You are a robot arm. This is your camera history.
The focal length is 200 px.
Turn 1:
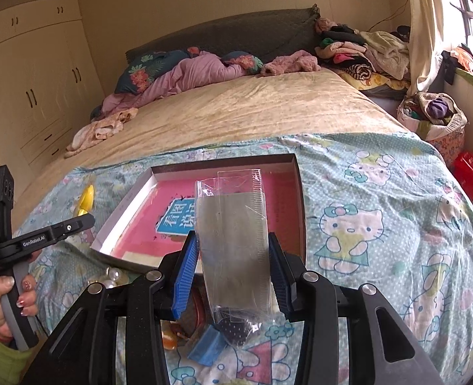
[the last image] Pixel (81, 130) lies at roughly 95.3 cm from the camera.
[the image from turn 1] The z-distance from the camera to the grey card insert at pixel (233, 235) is 11.1 cm.
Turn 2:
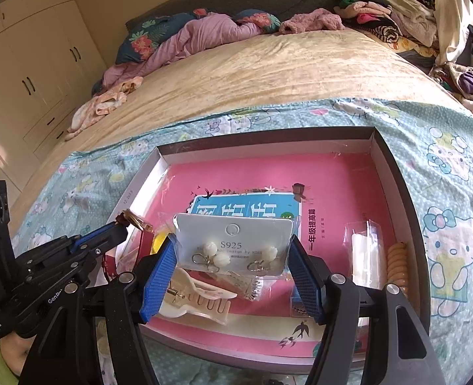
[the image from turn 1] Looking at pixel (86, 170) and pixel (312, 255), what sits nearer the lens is pixel (312, 255).
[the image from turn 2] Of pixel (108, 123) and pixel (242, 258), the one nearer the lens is pixel (242, 258).
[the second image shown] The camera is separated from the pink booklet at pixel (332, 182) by 19.9 cm.
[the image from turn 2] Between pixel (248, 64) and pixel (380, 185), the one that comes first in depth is pixel (380, 185).
